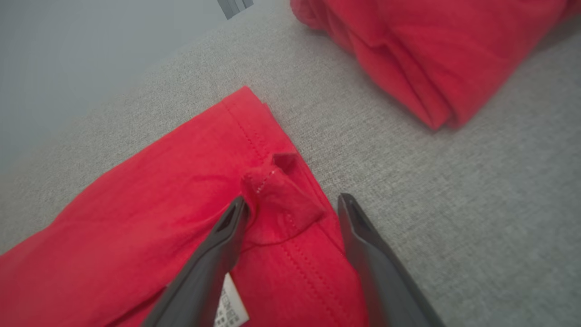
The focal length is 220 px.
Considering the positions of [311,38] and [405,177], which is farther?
[311,38]

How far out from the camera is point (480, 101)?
90 mm

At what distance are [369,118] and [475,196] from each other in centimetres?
5.8

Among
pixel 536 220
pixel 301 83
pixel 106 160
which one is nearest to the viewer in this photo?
pixel 536 220

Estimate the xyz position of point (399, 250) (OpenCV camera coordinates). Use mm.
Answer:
(42, 26, 86)

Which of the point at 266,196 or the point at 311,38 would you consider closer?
the point at 266,196

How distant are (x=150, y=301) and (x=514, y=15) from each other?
18.6cm

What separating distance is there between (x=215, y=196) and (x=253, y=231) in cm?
2.8

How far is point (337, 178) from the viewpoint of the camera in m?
0.106

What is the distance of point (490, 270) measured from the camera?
0.076 metres

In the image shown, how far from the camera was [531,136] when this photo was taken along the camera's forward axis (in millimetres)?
90

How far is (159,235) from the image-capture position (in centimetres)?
10.5

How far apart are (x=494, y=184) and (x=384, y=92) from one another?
6.7 centimetres

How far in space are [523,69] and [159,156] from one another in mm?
196

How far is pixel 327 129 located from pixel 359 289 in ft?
0.257

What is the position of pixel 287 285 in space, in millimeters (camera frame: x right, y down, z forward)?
(-1, 40, 87)

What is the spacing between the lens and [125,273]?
0.099 m

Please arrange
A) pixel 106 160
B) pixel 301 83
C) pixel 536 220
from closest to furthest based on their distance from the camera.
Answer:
pixel 536 220, pixel 301 83, pixel 106 160

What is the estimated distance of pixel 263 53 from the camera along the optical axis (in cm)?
17.6

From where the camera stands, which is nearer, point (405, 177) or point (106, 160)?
point (405, 177)

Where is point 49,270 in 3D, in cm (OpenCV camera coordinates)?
(-12.8, 4.7, 11.3)

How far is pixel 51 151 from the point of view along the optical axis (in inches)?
9.06

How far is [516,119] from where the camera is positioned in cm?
9.5
